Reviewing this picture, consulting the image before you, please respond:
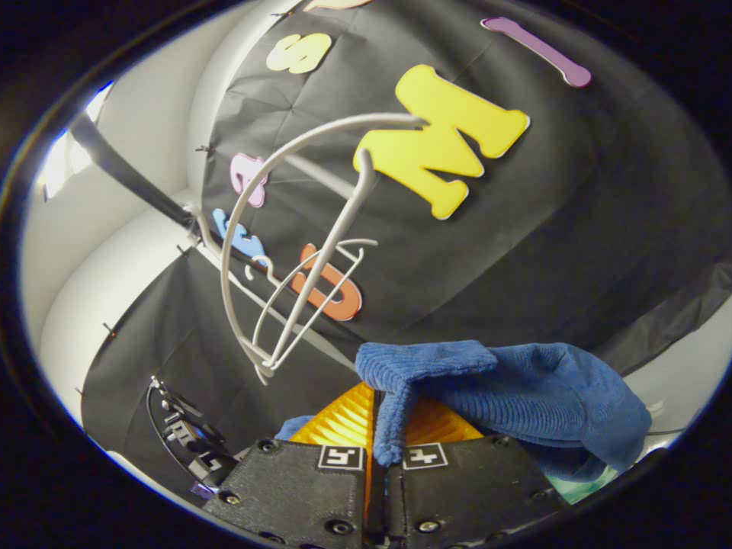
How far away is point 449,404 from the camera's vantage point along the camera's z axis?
0.339 feet

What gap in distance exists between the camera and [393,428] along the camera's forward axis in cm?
7.7

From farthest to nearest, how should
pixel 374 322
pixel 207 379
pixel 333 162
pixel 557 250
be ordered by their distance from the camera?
pixel 207 379 → pixel 374 322 → pixel 333 162 → pixel 557 250

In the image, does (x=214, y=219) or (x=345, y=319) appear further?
(x=214, y=219)

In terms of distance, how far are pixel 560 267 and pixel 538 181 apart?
243mm

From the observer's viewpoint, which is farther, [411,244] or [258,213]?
[258,213]

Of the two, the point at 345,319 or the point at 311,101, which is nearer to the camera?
the point at 311,101

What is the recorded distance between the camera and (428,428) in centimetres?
8.3

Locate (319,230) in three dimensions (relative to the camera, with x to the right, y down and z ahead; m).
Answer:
(-0.138, -0.147, 0.709)

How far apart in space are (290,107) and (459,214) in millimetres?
604

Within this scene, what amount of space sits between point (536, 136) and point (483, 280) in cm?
41.4

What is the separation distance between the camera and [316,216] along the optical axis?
69.4 centimetres

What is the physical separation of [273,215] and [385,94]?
56.0cm

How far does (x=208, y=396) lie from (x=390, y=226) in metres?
1.263

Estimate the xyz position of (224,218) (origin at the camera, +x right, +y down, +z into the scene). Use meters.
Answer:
(-0.637, -0.285, 0.945)

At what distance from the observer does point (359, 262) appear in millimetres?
684

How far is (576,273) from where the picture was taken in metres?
0.444

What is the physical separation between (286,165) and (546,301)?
34.34 inches

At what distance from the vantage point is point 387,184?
0.540 metres

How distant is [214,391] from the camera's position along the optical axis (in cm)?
91.5

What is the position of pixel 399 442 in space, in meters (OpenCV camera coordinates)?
(0.011, 0.069, 0.069)

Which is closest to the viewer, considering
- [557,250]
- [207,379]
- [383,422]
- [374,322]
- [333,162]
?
[383,422]

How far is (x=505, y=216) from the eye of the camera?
45.1cm
